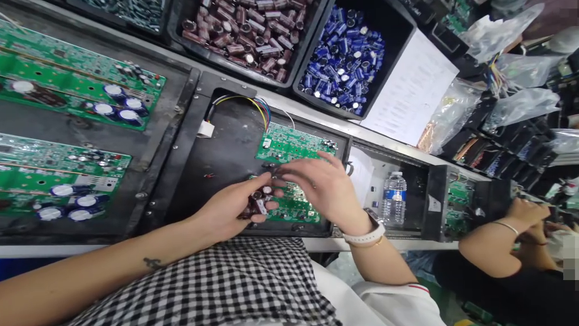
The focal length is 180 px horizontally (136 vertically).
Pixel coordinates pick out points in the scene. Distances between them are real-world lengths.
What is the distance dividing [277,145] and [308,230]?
0.732 ft

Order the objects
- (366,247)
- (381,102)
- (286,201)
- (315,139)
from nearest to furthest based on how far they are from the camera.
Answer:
1. (366,247)
2. (286,201)
3. (315,139)
4. (381,102)

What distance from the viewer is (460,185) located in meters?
0.600

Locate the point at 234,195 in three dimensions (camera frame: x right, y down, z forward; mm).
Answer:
(-66, 52, 211)

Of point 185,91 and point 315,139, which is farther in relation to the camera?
point 315,139

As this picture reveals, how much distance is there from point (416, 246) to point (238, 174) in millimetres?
554

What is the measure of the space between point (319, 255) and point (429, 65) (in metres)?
0.784

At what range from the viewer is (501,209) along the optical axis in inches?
21.70

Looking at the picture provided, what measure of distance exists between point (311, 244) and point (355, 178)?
0.855 ft

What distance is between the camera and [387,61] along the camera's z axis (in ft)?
1.241

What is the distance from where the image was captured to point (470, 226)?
0.583 m

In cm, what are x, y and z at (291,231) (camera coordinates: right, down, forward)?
(0.5, 16.7, 31.2)

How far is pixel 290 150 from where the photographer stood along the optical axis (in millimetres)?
343

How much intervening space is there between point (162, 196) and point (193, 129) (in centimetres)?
11.8

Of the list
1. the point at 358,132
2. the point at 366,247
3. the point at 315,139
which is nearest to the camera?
the point at 366,247

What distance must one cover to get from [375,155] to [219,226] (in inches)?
21.94

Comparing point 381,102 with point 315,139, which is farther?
point 381,102

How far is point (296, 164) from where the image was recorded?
0.795 feet

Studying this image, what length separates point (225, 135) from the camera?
30.3 cm

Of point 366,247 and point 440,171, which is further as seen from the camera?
point 440,171

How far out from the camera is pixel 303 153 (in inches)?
13.93

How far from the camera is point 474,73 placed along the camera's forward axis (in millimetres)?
496

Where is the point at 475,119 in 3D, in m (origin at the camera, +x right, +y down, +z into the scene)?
(0.573, -0.178, 0.538)
